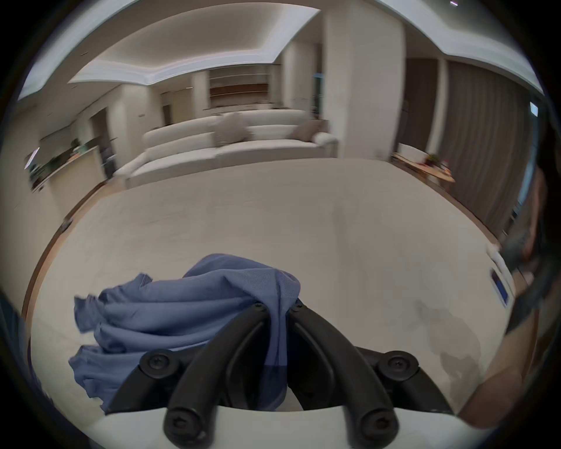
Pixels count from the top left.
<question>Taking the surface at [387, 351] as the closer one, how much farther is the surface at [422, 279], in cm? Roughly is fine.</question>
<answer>Just about 9 centimetres.</answer>
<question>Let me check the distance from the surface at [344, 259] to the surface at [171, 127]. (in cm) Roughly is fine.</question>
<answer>It comes to 254 centimetres.</answer>
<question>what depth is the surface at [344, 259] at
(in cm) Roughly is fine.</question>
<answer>33 centimetres or so.</answer>
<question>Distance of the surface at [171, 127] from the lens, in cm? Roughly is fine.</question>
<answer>Looks like 168 centimetres.</answer>
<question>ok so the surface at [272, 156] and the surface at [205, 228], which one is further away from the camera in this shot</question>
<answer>The farther one is the surface at [272, 156].</answer>
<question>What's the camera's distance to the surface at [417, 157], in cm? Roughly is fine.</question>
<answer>Looks like 127 centimetres.</answer>
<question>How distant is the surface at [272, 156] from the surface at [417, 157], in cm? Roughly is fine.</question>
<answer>Approximately 158 centimetres.</answer>
